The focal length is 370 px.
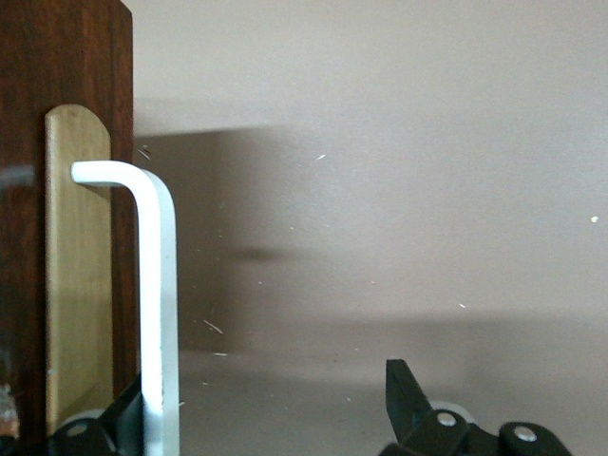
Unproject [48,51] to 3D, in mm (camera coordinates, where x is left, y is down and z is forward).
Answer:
(87, -61, 123)

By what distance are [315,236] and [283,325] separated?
0.070m

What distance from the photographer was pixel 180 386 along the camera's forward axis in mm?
137

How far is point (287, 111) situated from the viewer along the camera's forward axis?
10.70 inches

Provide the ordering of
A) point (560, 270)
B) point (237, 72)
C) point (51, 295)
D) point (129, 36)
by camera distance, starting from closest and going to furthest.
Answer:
point (51, 295) → point (129, 36) → point (560, 270) → point (237, 72)

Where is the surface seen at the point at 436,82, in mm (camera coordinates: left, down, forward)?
(-91, -105, 257)

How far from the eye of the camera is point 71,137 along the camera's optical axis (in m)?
0.125

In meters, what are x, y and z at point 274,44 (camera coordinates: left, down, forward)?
(0.025, -0.141, 0.274)

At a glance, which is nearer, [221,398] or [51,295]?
[51,295]

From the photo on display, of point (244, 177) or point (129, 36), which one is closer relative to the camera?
point (129, 36)

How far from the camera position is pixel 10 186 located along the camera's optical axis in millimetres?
108

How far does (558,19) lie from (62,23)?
0.289 m

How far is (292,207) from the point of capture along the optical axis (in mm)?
271

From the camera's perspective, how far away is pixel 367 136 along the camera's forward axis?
26.4 centimetres

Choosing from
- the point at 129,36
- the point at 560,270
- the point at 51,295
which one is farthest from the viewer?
the point at 560,270

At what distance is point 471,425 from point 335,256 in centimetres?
17.2

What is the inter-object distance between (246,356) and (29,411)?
0.178 m

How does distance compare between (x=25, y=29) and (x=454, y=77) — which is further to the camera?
(x=454, y=77)

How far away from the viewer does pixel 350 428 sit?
0.264 meters

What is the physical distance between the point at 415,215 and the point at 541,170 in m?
0.088

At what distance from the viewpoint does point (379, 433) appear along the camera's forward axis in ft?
0.855

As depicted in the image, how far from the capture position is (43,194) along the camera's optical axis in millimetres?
117

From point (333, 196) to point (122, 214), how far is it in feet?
0.499
